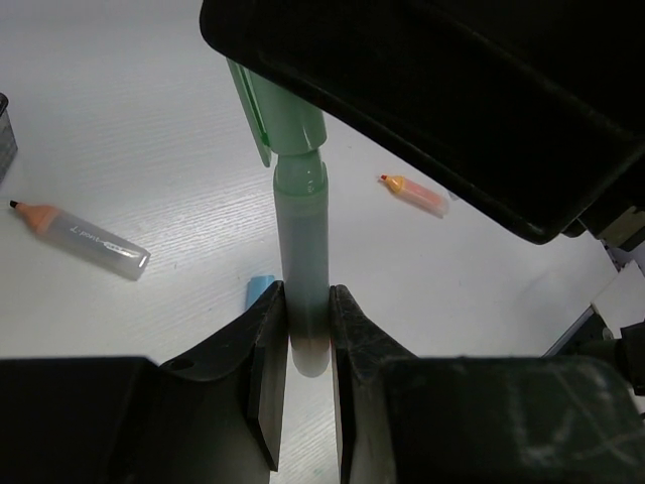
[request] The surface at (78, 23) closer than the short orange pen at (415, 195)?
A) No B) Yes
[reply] B
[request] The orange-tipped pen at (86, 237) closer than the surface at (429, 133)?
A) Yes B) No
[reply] B
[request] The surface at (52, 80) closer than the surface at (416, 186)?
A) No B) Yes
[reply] B
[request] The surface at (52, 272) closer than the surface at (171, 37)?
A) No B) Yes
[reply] B
